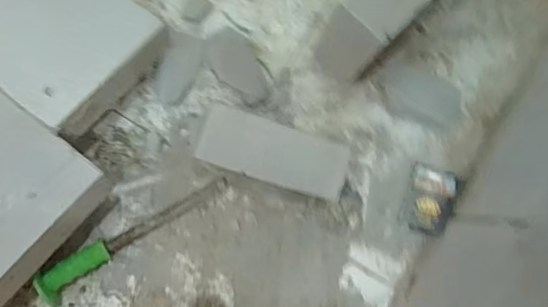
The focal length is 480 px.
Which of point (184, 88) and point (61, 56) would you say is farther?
point (184, 88)

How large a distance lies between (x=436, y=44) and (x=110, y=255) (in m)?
0.575

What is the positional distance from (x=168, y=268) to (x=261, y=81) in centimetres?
30.4

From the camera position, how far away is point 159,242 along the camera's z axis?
0.693 meters

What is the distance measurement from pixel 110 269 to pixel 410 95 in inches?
20.33

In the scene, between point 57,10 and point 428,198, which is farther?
point 428,198

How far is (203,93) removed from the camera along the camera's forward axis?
2.348 feet

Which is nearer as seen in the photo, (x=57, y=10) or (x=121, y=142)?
(x=57, y=10)

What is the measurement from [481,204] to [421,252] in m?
0.118

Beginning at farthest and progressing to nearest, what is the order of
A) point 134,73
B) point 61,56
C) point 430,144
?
point 430,144
point 134,73
point 61,56

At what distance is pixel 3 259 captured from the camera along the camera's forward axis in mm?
518

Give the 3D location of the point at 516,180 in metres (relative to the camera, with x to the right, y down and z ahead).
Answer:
(0.297, 0.033, 0.591)

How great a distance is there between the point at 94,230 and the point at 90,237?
11 millimetres

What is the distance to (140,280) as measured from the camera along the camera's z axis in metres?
0.686

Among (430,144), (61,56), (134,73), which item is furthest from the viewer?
(430,144)

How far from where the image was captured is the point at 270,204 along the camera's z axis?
0.705 meters

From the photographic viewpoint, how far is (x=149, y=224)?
0.678 m

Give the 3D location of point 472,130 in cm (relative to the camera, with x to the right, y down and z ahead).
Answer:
(30.4, -3.6, 73.7)

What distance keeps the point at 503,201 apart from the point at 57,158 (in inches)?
21.22

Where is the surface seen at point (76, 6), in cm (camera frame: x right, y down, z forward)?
(-25.4, -18.9, 61.9)

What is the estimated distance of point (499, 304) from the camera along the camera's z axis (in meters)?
0.506

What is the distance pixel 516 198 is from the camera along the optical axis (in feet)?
1.883

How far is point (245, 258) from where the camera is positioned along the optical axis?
0.696 metres
